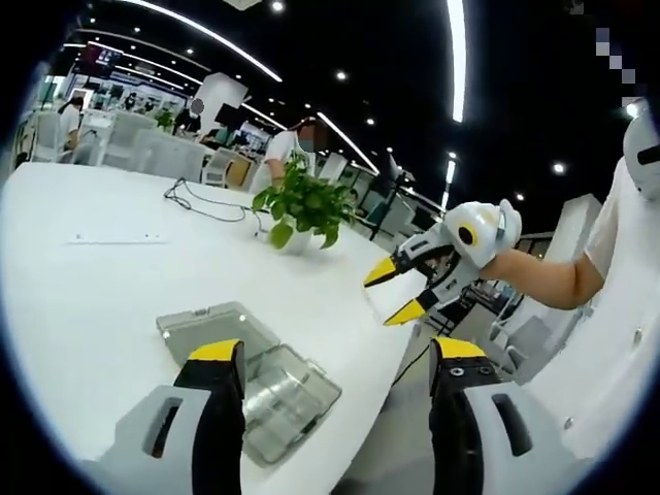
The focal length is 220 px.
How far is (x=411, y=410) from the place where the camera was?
0.26m

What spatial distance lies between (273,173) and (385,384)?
4.500 ft

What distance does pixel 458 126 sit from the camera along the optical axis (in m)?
2.69

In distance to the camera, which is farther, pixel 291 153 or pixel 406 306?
pixel 291 153

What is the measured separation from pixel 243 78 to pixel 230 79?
13.94 inches

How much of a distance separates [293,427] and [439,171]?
5.35m

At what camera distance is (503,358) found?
1.31m

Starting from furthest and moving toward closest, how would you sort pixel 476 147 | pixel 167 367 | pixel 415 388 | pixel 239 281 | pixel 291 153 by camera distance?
pixel 476 147, pixel 291 153, pixel 239 281, pixel 415 388, pixel 167 367

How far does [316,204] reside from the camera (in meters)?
0.67

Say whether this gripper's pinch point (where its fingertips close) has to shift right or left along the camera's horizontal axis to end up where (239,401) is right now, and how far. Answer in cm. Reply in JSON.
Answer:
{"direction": "left", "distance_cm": 4.6}

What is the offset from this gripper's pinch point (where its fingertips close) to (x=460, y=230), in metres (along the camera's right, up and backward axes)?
(0.136, 0.077, -0.097)

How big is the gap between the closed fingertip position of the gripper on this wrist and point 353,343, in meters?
0.38

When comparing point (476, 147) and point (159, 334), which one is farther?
point (476, 147)

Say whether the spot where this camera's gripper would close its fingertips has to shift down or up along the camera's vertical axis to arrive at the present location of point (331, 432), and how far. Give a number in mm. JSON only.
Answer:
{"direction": "down", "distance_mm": 204}

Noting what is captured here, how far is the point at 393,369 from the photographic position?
42.5 cm

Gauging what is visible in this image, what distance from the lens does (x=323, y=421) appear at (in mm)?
239

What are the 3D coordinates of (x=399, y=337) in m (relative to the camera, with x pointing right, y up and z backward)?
(0.188, -0.265, -0.576)

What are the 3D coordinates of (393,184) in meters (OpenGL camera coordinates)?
(0.571, 0.615, -2.021)

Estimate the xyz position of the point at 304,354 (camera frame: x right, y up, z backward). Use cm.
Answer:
(-5.6, -19.6, -36.1)

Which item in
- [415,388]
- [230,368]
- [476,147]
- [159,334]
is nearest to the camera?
[230,368]

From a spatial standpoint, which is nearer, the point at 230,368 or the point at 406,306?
the point at 230,368

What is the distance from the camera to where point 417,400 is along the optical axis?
0.28 metres

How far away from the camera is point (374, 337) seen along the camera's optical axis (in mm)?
525

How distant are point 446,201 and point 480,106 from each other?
131.68 inches

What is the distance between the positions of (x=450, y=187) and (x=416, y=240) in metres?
5.49

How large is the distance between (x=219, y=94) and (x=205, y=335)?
581.9cm

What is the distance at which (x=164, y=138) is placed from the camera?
2.383 ft
